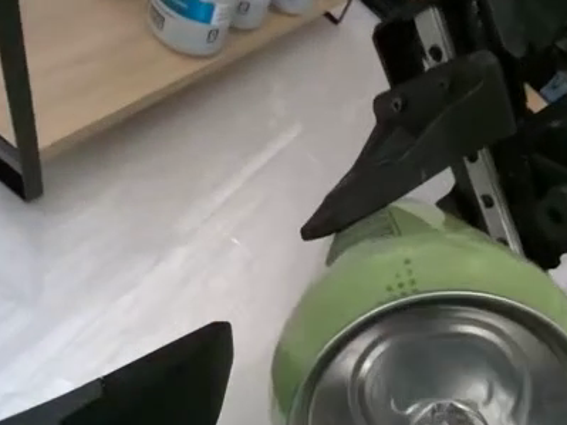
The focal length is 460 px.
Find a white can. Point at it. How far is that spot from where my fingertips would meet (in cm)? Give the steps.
Where the fingertips would meet: pixel (393, 341), depth ≈ 11.0 cm
White can: pixel (191, 22), depth ≈ 30.8 cm
Forward = object depth − fingertip depth = 30.8 − 11.0 = 19.8 cm
Right of the fingertips ≈ -11.8 cm
Down from the fingertips ≈ -18.0 cm
Distance = √(forward² + right² + down²) = √(19.8² + (-11.8)² + (-18.0)²) = 29.2 cm
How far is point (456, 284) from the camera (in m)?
0.07
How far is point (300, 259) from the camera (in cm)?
35.7
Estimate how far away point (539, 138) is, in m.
0.17
